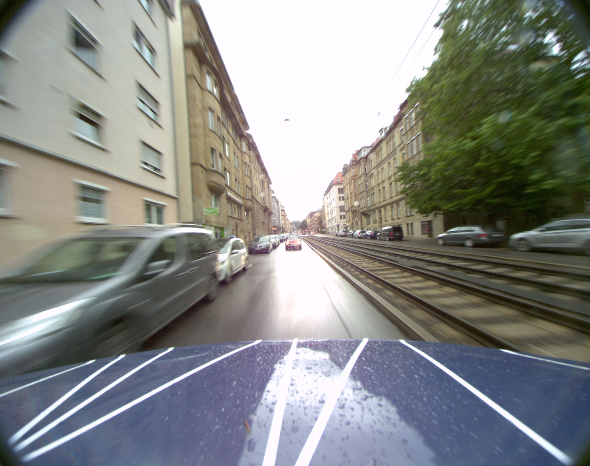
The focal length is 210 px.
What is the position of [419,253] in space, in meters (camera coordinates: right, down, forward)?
(6.85, 1.02, 11.48)

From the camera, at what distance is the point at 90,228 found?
691 centimetres

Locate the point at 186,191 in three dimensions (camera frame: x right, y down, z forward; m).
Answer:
(-7.96, -3.19, 15.09)

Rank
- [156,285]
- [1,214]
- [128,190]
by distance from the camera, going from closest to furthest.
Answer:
1. [156,285]
2. [1,214]
3. [128,190]

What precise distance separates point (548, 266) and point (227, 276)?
390 inches

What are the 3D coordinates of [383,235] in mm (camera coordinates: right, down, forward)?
(11494, 69, 27269)

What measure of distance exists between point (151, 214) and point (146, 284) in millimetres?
9019

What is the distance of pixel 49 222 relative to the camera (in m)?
5.79

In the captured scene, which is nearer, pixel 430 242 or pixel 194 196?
pixel 194 196

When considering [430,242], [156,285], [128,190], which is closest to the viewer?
[156,285]

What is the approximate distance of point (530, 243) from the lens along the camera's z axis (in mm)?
10237

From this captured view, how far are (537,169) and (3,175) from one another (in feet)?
68.2

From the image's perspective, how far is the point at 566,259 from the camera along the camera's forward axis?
26.3 feet

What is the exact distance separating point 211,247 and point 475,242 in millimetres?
15737

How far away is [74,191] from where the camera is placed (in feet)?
21.5

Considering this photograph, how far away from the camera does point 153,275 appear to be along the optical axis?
2841 millimetres

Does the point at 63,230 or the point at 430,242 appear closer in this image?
the point at 63,230

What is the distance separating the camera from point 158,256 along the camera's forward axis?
5260 millimetres

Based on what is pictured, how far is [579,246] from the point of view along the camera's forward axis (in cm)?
836

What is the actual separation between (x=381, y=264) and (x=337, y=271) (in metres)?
2.72

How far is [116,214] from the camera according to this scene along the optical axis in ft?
26.2

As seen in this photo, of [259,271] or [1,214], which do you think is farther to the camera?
[259,271]

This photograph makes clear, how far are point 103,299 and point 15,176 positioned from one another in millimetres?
6024
